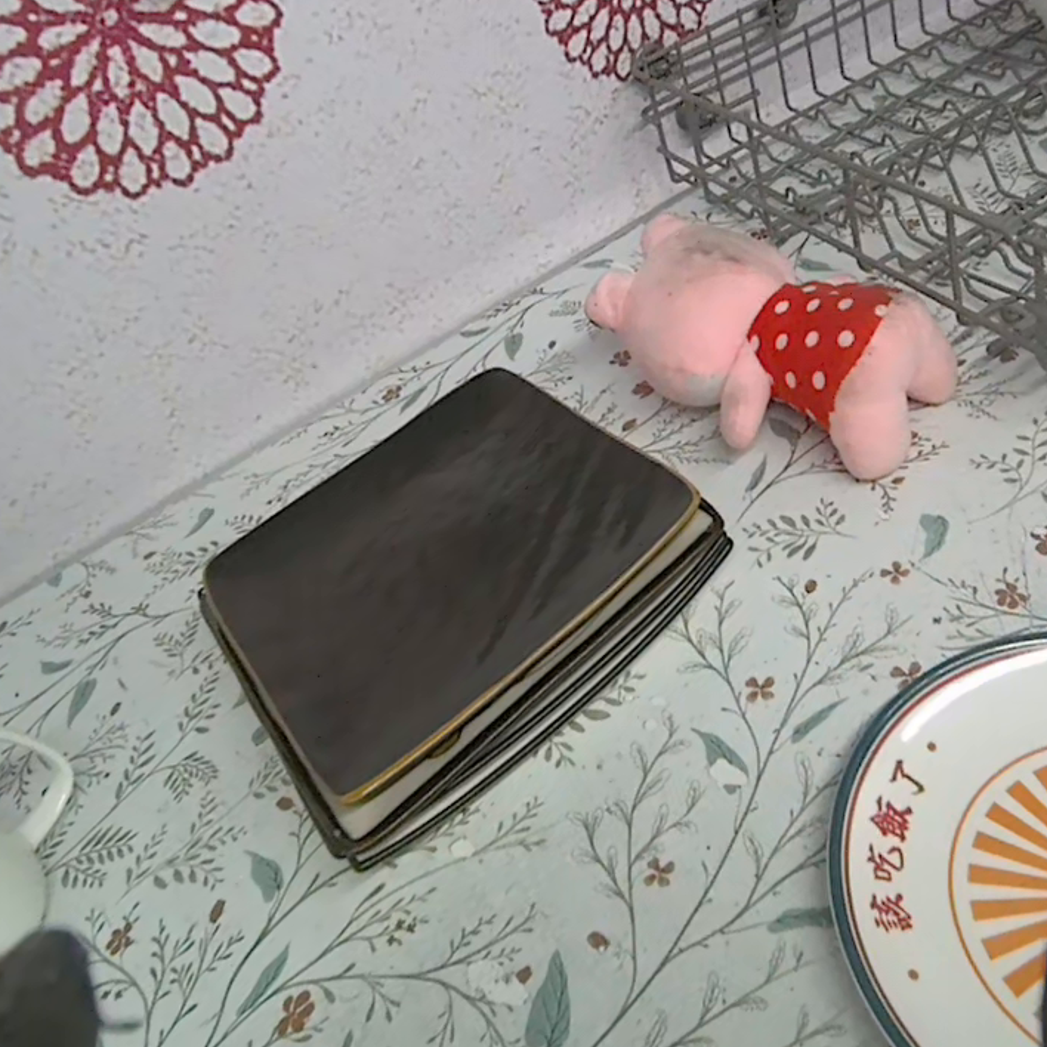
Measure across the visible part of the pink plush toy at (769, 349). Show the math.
Physical size ≈ 9.0 cm
Edges: (732, 447), (795, 281)
Size in pixels = √((795 − 732)² + (447 − 281)²) = 178 px
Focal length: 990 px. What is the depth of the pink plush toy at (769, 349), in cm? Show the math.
Depth = focal length × physical size / size in pixels = 990 × 9.0 / 178 = 50.1 cm
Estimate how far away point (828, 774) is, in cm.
39.6
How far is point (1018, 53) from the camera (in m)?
0.791
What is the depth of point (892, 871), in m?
0.350
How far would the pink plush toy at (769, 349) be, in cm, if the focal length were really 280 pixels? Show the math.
Depth = focal length × physical size / size in pixels = 280 × 9.0 / 178 = 14.2 cm
